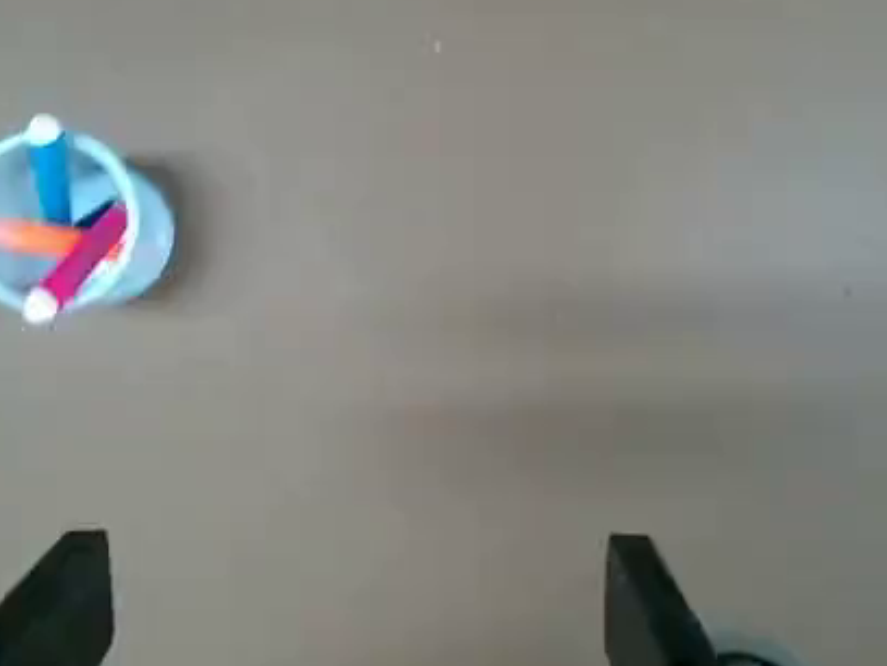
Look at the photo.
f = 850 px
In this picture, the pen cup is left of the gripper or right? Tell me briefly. The pen cup? left.
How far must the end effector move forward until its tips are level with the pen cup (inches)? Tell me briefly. 11.3 in ahead.
